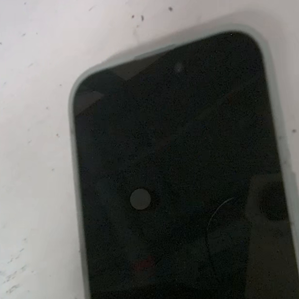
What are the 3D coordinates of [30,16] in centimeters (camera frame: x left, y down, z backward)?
(5.3, -5.5, -15.4)

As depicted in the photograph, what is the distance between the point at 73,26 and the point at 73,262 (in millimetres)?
92

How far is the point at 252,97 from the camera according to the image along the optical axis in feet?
0.332

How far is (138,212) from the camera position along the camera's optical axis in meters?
0.110

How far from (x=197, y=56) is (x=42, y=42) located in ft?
0.250

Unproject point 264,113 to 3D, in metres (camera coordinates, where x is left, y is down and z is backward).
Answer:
(-0.036, -0.010, -0.099)

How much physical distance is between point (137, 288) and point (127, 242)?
1.5 centimetres

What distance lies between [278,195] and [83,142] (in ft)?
0.230

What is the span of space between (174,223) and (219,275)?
0.021 metres

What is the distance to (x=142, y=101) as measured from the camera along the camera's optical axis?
11.6 centimetres

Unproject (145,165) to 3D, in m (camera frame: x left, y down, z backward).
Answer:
(0.001, 0.005, -0.112)

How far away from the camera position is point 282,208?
0.094m

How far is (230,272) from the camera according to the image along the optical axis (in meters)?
0.096

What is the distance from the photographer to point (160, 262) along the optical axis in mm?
105

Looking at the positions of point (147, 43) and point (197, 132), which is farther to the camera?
point (147, 43)

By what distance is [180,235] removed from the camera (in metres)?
0.104

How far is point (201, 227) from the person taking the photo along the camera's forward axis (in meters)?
0.102

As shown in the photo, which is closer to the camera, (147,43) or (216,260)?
(216,260)

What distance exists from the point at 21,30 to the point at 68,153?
60 mm

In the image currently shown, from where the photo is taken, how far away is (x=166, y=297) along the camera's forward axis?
102 mm
